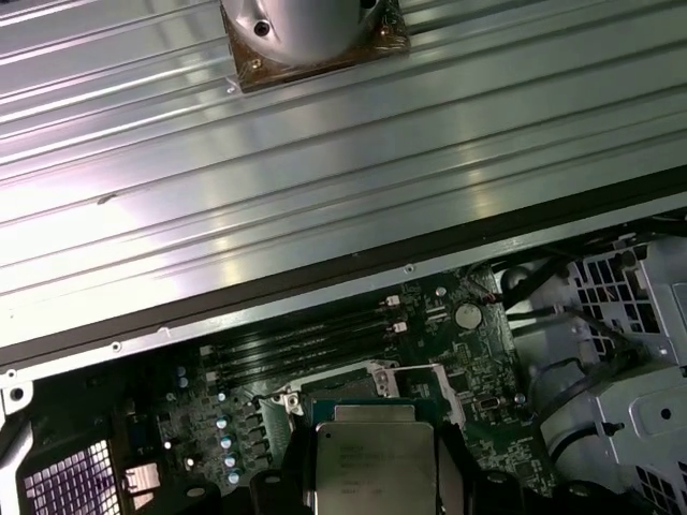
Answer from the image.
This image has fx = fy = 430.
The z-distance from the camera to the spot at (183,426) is 332 millimetres.
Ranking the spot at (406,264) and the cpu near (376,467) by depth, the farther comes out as the spot at (406,264).
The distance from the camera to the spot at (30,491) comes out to 223 millimetres.
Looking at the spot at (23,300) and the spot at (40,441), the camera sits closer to the spot at (40,441).
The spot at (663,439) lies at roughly 242 millimetres from the camera.
